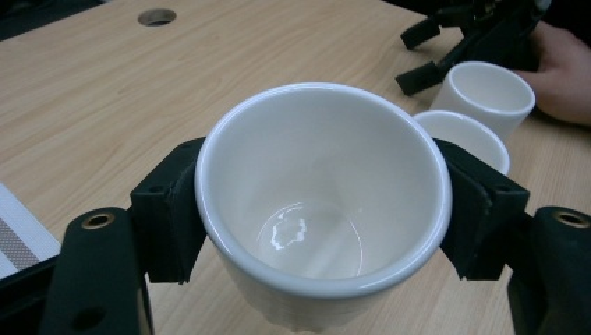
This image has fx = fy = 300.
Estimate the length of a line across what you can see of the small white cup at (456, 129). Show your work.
Physical size ≈ 5.8 cm
Edges: (423, 112), (509, 157)
Apparent size = √((509 − 423)² + (157 − 112)²) = 97 px
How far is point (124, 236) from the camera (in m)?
0.07
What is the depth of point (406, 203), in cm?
9.5
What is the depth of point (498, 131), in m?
0.22
